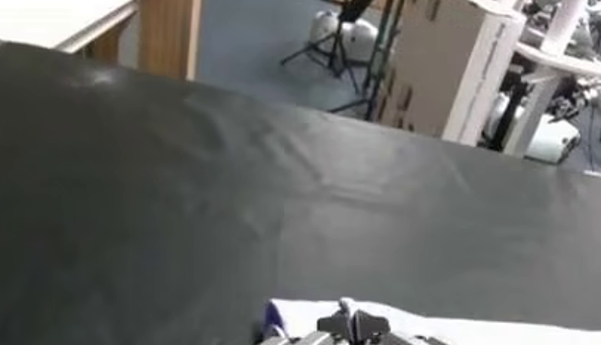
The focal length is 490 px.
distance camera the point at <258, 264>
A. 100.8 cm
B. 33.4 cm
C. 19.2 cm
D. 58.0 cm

B

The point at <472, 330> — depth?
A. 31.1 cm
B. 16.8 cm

A

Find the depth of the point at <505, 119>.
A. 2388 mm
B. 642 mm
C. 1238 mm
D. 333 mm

A

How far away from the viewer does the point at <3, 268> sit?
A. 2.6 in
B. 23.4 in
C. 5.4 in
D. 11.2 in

D

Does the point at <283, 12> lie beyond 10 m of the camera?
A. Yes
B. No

B

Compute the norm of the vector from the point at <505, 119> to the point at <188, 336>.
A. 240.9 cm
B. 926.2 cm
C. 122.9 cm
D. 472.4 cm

A

